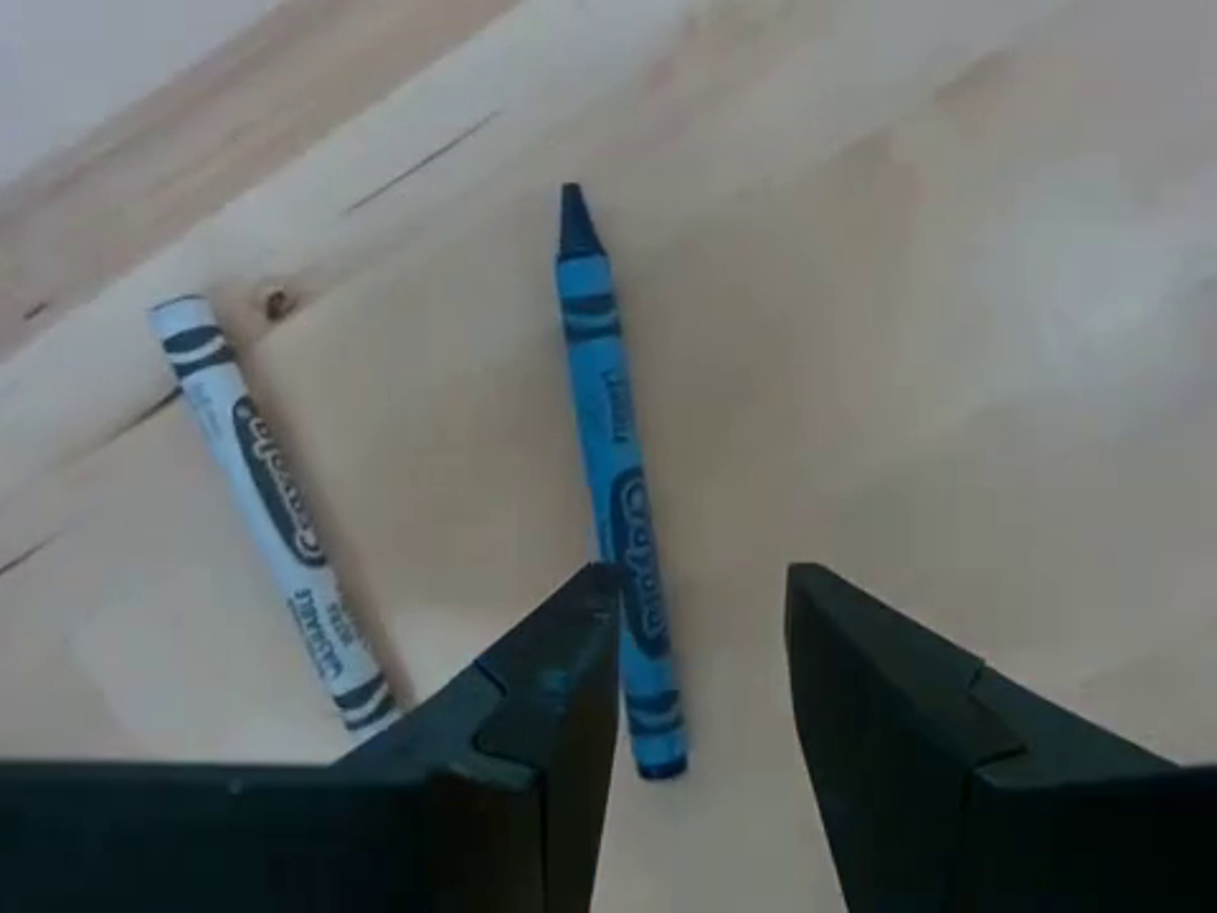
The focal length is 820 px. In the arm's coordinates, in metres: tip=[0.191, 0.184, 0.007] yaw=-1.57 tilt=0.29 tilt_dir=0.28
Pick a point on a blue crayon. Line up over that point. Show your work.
Blue crayon: pixel (607, 417)
Where the gripper would land: (712, 582)
Gap right in the picture ≈ -0.015 m
Gap up in the picture ≈ 0.025 m
Picture right, in the arm's axes = (cos(yaw), sin(yaw)) = (cos(-1.57), sin(-1.57)) = (0.001, -1.000)
Picture up, in the arm's axes = (-sin(yaw), cos(yaw)) = (1.000, 0.001)
Move = gap right × picture right + gap up × picture up = -0.015 × (0.001, -1.000) + 0.025 × (1.000, 0.001) = (0.025, 0.015) m
Goal = tip + move = (0.191, 0.184) + (0.025, 0.015) = (0.216, 0.199) m
Distance to move = √(0.025² + 0.015²) = 0.029 m
Lined up before moving (within 0.02 m)? 0.029 ≥ 0.02, so no
